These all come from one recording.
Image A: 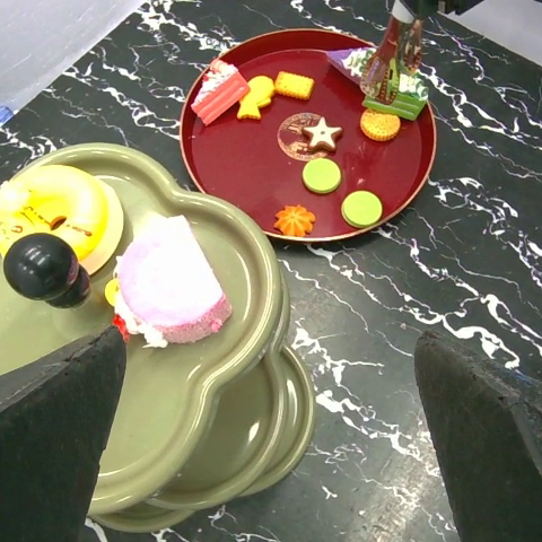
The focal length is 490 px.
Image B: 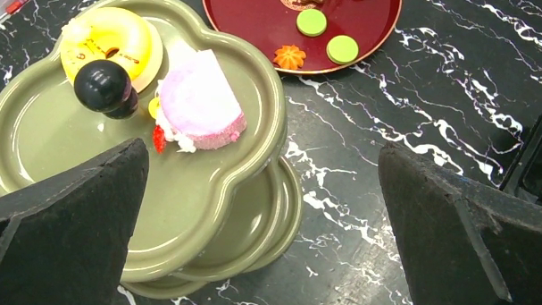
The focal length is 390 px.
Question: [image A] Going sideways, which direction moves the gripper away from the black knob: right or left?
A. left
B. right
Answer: B.

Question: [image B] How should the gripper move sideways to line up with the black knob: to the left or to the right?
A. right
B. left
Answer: B.

